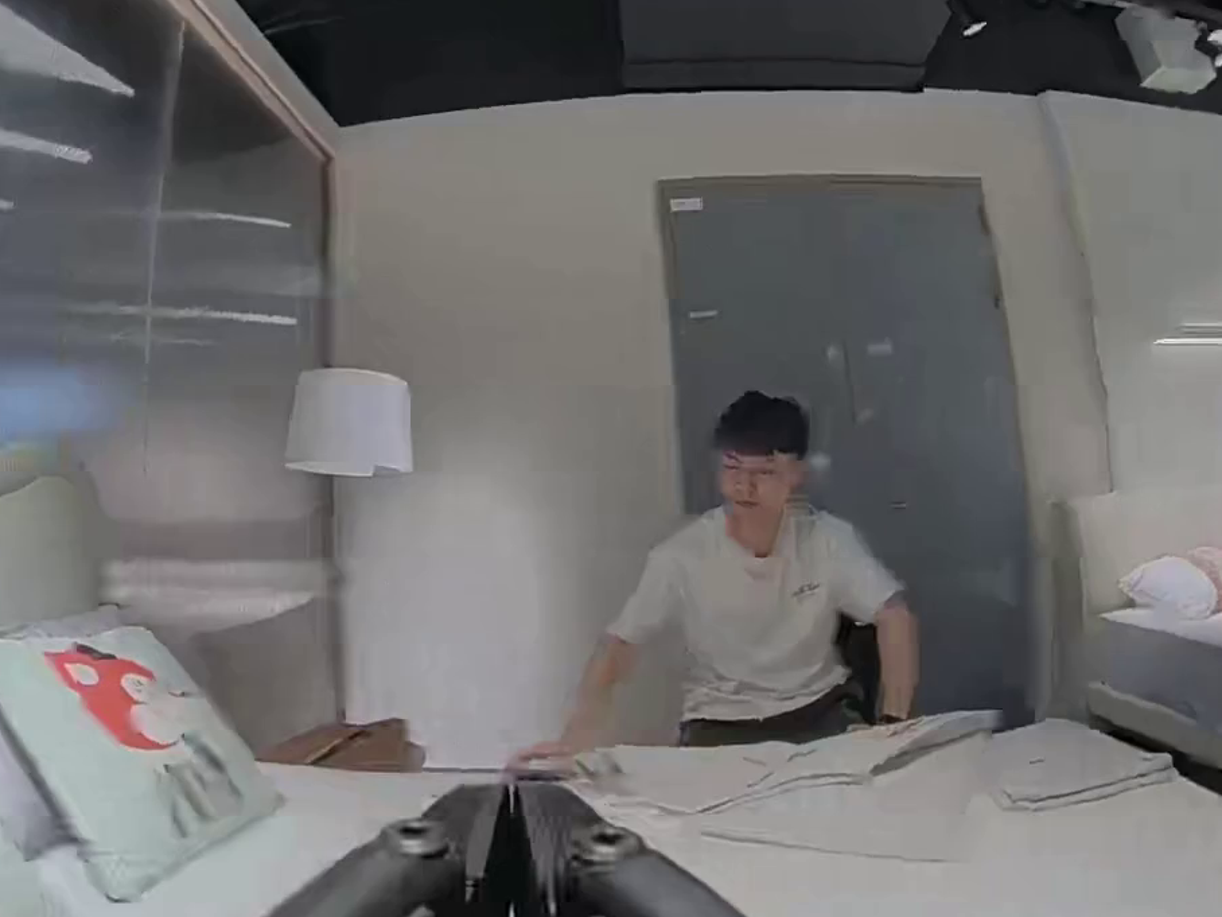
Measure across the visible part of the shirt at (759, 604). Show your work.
Actual span ≈ 48.3 cm
Edges: (687, 671), (848, 525)
Span in the image = √((848 - 687)² + (671 - 525)²) = 217 px
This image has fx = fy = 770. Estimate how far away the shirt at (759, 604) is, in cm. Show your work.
Depth = focal length · actual span / span in the image = 770 · 48.3 / 217 = 171.4 cm
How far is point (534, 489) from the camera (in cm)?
291.3
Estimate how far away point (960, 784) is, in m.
0.993
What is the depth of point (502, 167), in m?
3.066
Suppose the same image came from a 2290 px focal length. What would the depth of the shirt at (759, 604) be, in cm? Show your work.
Depth = focal length · actual span / span in the image = 2290 · 48.3 / 217 = 509.7 cm
